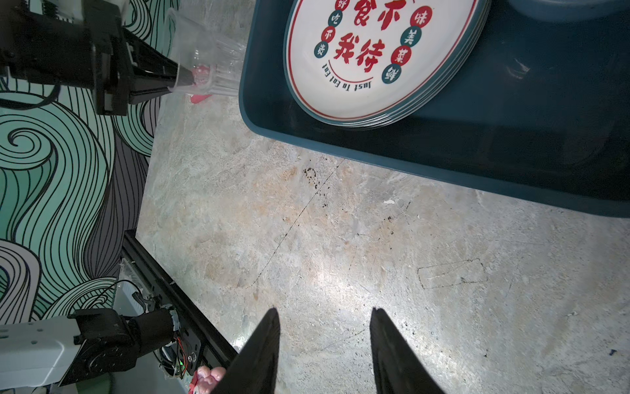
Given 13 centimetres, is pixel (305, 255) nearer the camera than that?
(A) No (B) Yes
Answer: (A) No
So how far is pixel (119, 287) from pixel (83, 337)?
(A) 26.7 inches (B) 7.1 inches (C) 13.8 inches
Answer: (C) 13.8 inches
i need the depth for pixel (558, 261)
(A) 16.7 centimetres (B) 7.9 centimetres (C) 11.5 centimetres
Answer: (A) 16.7 centimetres
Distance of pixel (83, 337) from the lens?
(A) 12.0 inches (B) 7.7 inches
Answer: (A) 12.0 inches
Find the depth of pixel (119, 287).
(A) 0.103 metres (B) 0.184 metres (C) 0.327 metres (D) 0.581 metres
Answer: (D) 0.581 metres
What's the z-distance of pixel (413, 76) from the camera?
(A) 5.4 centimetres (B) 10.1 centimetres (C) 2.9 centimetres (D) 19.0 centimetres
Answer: (D) 19.0 centimetres
